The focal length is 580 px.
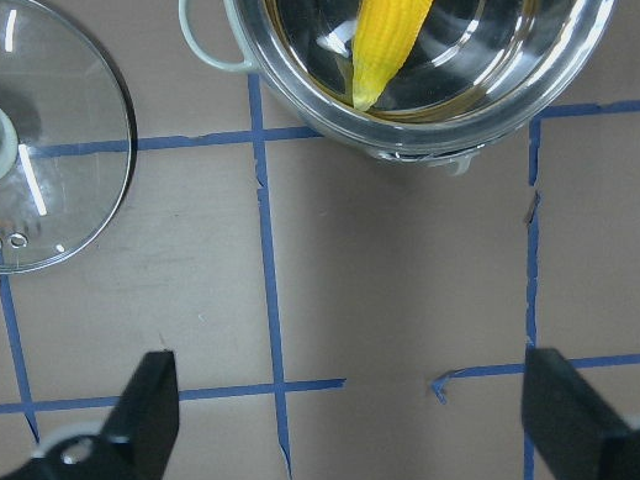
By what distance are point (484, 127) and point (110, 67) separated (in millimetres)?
303

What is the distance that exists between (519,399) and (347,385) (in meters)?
0.174

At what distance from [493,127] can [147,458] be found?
0.312m

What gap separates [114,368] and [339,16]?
1.206 feet

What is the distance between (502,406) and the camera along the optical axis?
1.837ft

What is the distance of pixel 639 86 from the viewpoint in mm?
492

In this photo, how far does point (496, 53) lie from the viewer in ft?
1.361

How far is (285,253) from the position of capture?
0.513 metres

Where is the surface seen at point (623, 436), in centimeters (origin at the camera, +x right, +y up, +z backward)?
(5.6, -3.7, -10.9)

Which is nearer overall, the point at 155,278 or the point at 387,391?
the point at 155,278

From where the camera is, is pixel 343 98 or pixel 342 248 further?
pixel 342 248

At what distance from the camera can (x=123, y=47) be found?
1.523ft

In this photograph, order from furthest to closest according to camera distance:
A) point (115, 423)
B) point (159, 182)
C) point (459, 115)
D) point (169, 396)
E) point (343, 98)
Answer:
point (159, 182)
point (343, 98)
point (459, 115)
point (169, 396)
point (115, 423)

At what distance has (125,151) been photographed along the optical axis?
485 mm

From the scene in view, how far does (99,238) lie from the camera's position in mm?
503

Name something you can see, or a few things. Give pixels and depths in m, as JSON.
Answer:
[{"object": "corn", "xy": [396, 5], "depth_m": 0.388}, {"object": "lid", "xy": [8, 130], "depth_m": 0.442}]

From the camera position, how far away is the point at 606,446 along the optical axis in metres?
0.109

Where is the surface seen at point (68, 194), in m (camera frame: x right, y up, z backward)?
(-0.217, 0.039, -0.491)
